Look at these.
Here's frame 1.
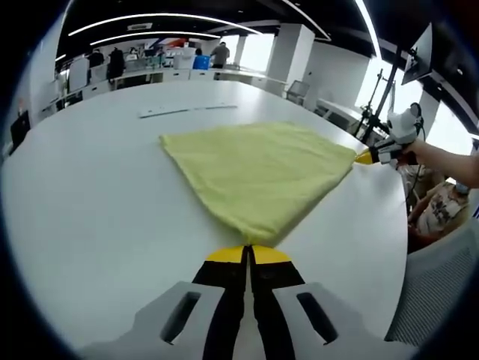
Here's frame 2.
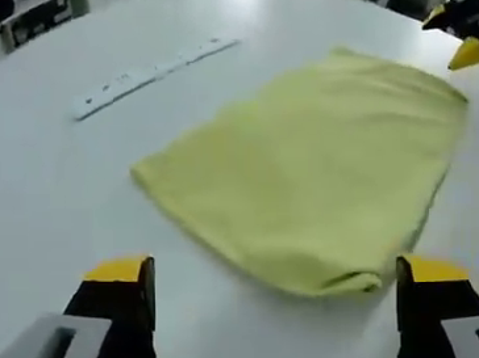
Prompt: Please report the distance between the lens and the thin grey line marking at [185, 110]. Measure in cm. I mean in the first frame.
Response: roughly 36.2cm

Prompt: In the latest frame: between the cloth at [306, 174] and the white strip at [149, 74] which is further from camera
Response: the white strip

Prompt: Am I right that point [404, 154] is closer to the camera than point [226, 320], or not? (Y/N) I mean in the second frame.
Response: N

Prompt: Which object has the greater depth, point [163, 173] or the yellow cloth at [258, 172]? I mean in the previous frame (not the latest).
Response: the yellow cloth at [258, 172]

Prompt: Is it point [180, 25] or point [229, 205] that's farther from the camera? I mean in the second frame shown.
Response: point [180, 25]

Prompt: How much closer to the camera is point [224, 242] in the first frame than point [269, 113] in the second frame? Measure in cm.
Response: 15.9cm

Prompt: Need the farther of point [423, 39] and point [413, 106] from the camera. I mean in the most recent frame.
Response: point [423, 39]

